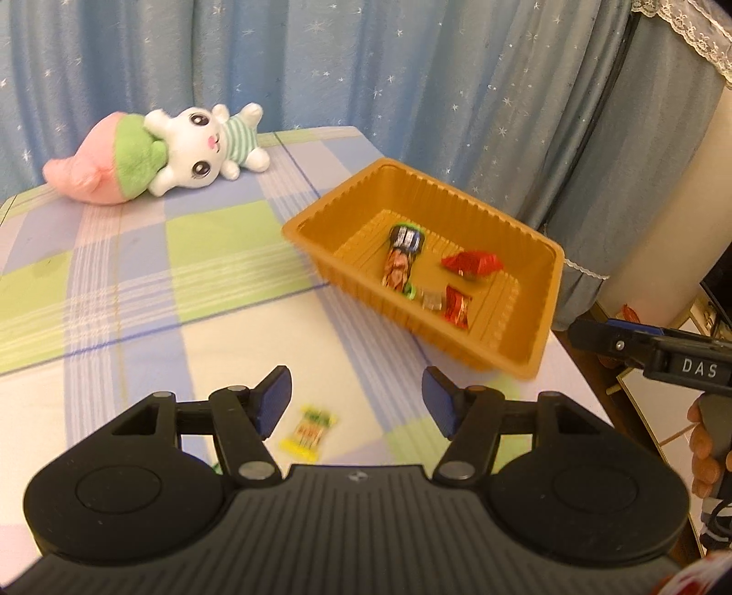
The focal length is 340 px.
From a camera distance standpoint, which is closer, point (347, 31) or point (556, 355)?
point (556, 355)

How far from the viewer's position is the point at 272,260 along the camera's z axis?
384mm

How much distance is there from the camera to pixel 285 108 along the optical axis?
64.4 cm

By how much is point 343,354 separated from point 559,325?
1.356 m

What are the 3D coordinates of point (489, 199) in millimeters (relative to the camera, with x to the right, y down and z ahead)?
(506, -349, 1212)

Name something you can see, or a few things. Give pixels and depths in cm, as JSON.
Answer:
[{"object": "small red candy", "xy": [458, 311], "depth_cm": 34.7}, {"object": "checked tablecloth", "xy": [137, 293], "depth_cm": 32.6}, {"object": "long green snack pack", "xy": [400, 261], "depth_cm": 36.9}, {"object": "orange tray", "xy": [517, 348], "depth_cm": 30.4}, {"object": "red pack", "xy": [471, 263], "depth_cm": 37.9}, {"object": "yellow candy", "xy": [311, 428], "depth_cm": 25.8}]

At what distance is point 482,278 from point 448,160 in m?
0.584

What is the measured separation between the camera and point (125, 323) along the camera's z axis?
29.9cm

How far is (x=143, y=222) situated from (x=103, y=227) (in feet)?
0.229

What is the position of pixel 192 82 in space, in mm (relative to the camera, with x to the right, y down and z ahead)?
(-314, -396, 506)

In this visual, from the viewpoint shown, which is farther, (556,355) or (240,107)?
(240,107)

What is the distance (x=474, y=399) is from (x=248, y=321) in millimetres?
272

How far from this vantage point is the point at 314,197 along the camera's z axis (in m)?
0.475

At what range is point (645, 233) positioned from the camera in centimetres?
104.6

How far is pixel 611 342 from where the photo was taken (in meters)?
0.161

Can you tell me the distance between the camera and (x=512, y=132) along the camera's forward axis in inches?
39.57

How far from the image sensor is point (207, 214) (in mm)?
423

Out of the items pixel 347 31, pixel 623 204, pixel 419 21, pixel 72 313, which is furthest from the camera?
pixel 623 204
